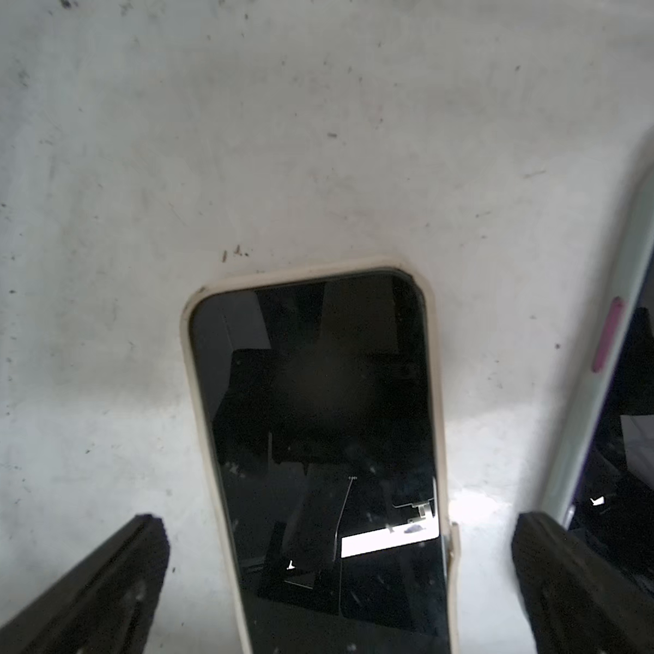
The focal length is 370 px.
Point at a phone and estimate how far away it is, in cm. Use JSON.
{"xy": [313, 364], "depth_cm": 11.6}
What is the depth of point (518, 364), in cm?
11.5
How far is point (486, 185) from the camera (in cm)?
10.5
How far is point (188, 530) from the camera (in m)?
0.13
